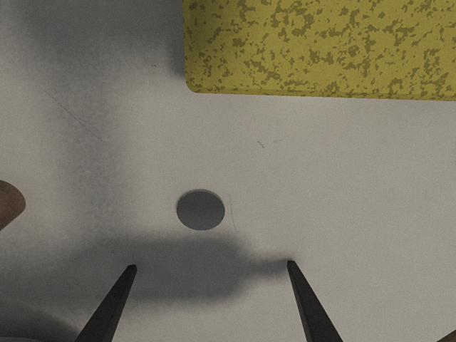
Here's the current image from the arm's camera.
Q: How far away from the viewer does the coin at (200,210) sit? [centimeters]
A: About 12.3 cm
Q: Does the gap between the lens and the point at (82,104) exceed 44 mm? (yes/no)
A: Yes
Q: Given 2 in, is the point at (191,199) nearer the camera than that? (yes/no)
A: No
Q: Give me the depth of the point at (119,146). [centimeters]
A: About 10.9 cm
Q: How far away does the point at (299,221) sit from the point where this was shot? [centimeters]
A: About 13.0 cm
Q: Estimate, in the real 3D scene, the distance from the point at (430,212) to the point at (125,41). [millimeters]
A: About 160 mm
